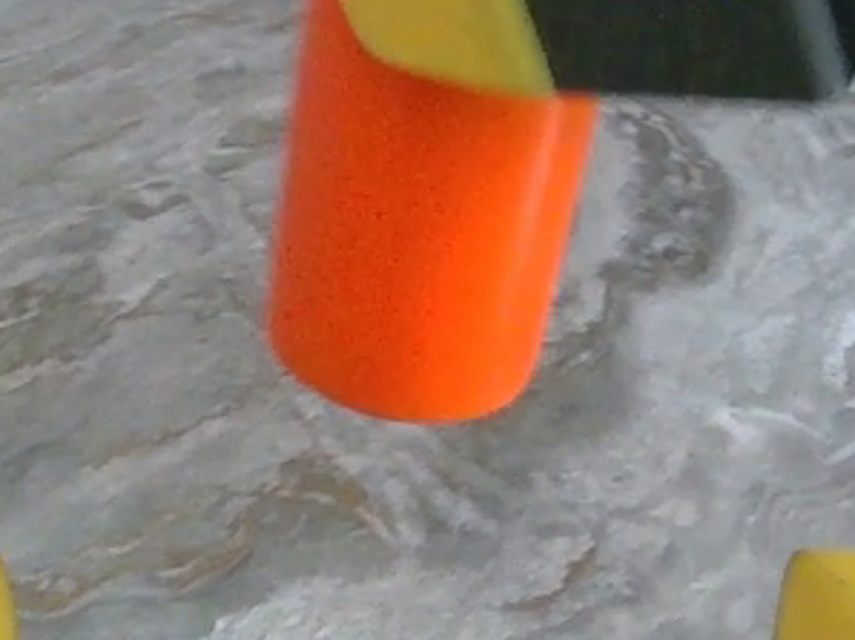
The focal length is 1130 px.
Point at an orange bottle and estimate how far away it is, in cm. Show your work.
Pixel: (426, 216)
Endpoints: (300, 70), (595, 110)
Apparent size = √((595 - 300)² + (110 - 70)²) = 298 px
Actual size ≈ 4.9 cm
Distance from the camera = focal length · actual size / apparent size = 1130 · 4.9 / 298 = 18.6 cm
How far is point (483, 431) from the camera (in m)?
0.40
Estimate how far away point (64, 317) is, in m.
0.42
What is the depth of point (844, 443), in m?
0.41
